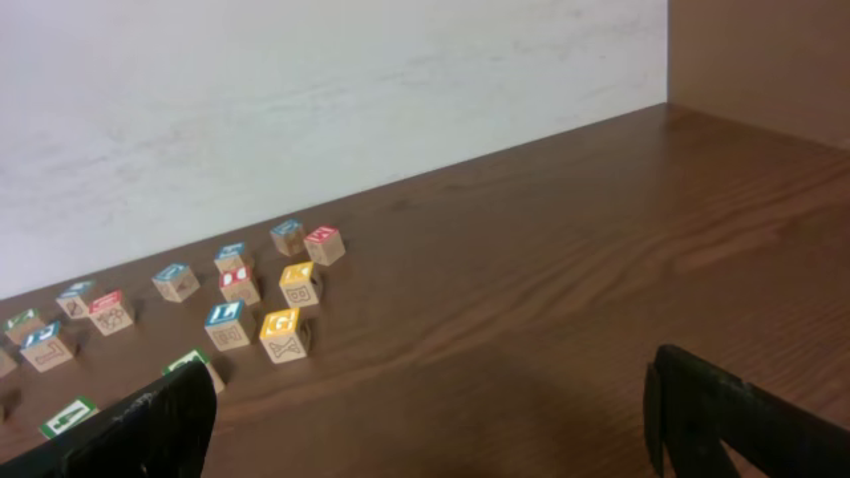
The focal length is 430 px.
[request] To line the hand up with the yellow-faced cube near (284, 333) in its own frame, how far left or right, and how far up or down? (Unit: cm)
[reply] Move the gripper 11.1 cm to the left and 14.4 cm down.
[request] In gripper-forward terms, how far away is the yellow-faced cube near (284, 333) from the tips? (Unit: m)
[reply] Something like 0.211 m.
